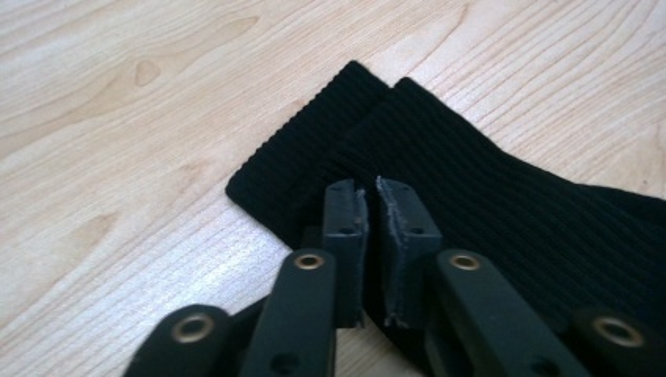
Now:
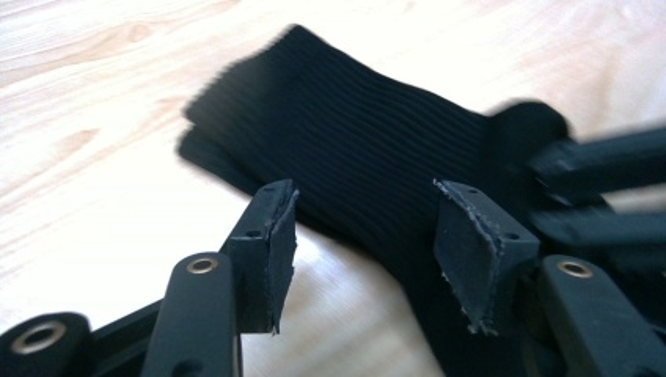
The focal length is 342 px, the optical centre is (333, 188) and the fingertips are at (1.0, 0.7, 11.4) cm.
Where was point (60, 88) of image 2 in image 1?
[65, 158]
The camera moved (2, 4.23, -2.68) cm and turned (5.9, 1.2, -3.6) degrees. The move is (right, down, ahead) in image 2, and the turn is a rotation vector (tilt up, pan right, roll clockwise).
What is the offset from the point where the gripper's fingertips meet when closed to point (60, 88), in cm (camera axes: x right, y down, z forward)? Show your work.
Match in image 1: (65, 158)
Lens distortion: small
Corrected for the turn = (65, 158) rotated by (-5.9, -1.2, 3.6) degrees = (56, 176)
Shift in y = 176 - 88 = 88 px
Pixels from centre = 176 - 188 = -12 px
Depth = (focal length * move down - pixels from centre * move ahead) / shift = (342 * 4.23 - (-12) * (-2.68)) / 88 = (1446.66 - 32.16) / 88 = 1414.5 / 88 = 16.1 cm
Right of the camera: about -13.0 cm
Down from the camera: about -4.8 cm
From the fingertips = (right, down, depth) - fingertips = (-13.0, -4.8, 16.1) - (1.0, 0.7, 11.4) = (-14.0, -5.5, 4.7) cm
Between the fingers? no
